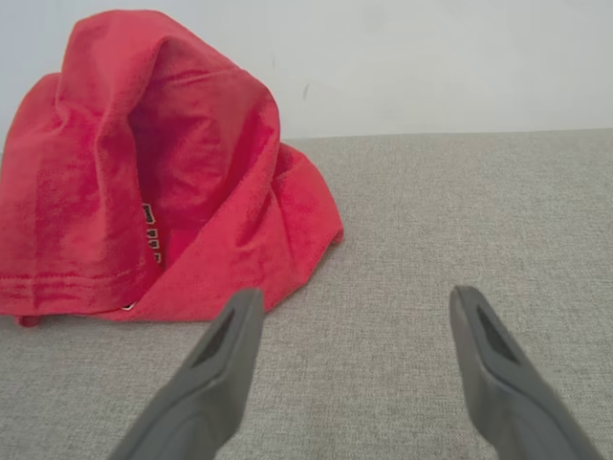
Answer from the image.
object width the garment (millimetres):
157
